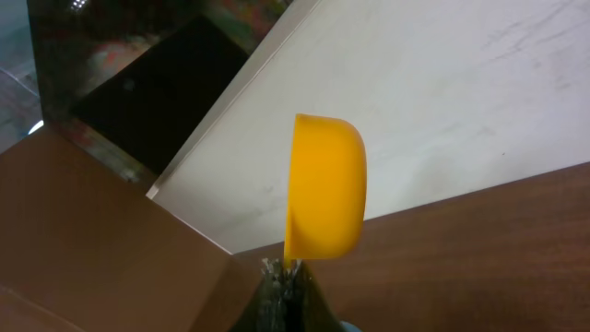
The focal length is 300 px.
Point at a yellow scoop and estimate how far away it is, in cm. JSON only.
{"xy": [328, 162], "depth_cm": 9.7}
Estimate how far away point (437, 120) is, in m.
0.41
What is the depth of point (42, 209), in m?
0.86
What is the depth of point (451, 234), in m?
0.45
